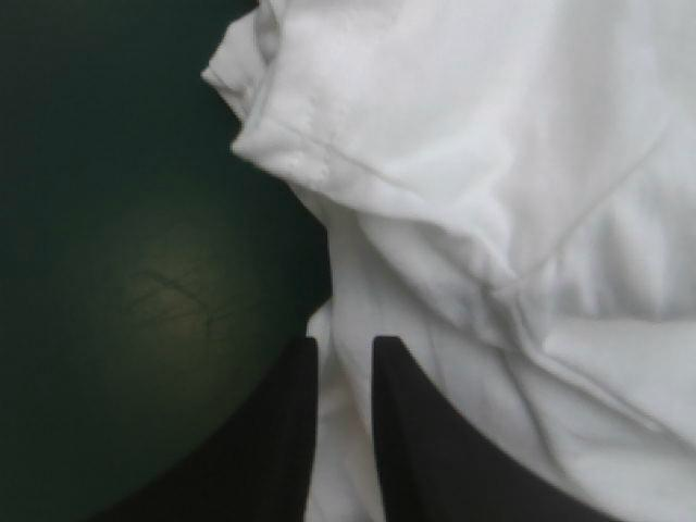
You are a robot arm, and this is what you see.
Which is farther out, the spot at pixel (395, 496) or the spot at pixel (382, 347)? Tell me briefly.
The spot at pixel (382, 347), I'd say.
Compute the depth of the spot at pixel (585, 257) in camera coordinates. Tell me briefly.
Close to 10.9 centimeters.
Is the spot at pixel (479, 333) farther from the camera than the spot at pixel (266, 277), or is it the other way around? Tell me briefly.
It would be the spot at pixel (266, 277).
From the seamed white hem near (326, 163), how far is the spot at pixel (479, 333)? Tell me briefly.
I get 5.2 centimeters.
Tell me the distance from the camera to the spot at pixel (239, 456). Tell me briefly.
Maybe 7.3 centimeters.
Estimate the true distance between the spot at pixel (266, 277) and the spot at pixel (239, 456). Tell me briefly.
Best guess: 10.1 centimeters.
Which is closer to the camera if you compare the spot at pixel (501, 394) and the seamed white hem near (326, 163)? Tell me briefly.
The closer one is the seamed white hem near (326, 163).
